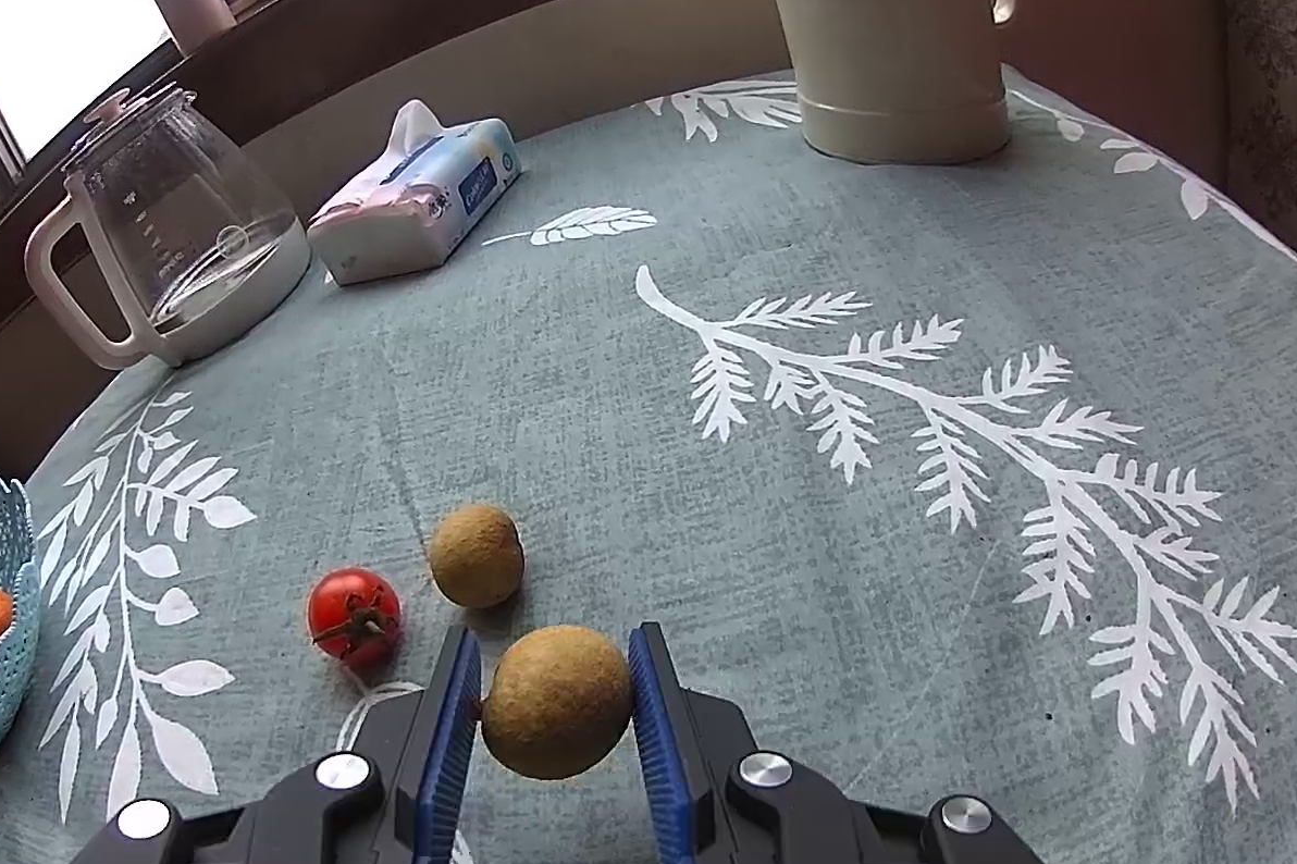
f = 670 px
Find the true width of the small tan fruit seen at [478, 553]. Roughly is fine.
1 inch

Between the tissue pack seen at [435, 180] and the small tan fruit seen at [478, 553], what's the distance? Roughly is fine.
11 inches

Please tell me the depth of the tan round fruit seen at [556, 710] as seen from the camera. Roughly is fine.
4 inches

